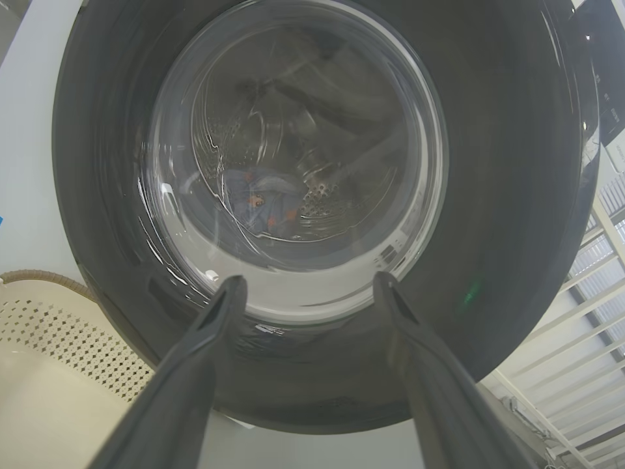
Input: Range to pixel column 581, row 210? A rough figure will do. Reply in plain English.
Output: About 7 inches from the camera.
Input: how far apart pixel column 614, row 400 and pixel column 41, row 167
A rough figure will do. Reply in plain English.
Output: Around 91 inches.
Input: At what distance from the camera does pixel column 21, row 420 appear? A rough figure will do. Reply in plain English.
Output: 16 inches from the camera.
Input: For my depth test, please say which of pixel column 25, row 440 and pixel column 566, row 451 is the farther object. Reply in plain English.
Output: It would be pixel column 566, row 451.
Input: Which sits in front relative to the camera, pixel column 614, row 400 or pixel column 41, row 167? Reply in plain English.
Output: Pixel column 41, row 167 is the nearer one.
Input: Can you tell how far pixel column 554, row 435 is from the camera? A rough figure will do. Reply in plain English.
Output: 63 inches from the camera.
